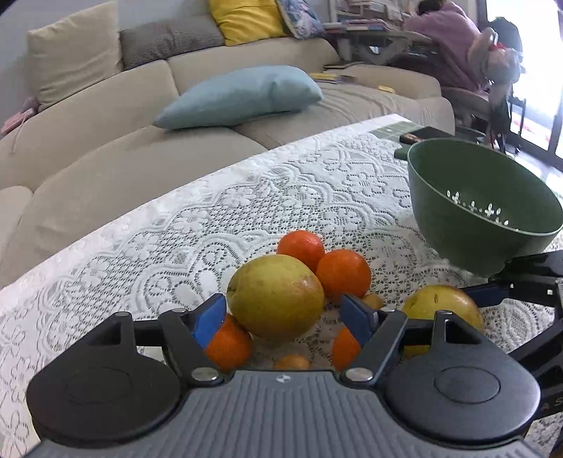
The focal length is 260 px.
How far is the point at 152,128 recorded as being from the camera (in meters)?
0.70

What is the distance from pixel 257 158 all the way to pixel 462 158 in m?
0.34

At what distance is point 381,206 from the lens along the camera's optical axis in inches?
12.38

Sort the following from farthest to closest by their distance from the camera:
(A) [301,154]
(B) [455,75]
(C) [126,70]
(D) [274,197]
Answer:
(B) [455,75], (C) [126,70], (A) [301,154], (D) [274,197]

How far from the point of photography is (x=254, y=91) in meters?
0.59

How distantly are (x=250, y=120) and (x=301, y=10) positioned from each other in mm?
1026

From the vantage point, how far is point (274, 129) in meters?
0.61

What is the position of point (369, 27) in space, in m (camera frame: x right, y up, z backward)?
(0.459, 1.101, -1.012)

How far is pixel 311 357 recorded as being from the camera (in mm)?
181

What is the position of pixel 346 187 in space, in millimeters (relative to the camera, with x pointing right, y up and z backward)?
(90, 67, -357)

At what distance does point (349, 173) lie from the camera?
38.6 centimetres

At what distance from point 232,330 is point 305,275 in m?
0.06

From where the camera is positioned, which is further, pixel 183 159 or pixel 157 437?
pixel 183 159

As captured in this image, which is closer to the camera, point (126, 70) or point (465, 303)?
point (465, 303)

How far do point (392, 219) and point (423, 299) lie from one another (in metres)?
0.16

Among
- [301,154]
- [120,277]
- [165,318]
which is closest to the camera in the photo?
[165,318]

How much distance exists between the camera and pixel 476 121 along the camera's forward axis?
1.42m

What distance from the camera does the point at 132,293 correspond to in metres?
0.24

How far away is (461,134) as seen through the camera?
132.6 cm

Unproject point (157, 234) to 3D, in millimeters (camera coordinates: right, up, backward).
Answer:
(-165, 1, -318)

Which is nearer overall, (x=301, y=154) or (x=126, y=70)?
(x=301, y=154)

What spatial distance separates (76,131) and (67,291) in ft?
2.87

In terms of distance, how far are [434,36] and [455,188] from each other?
51.08 inches
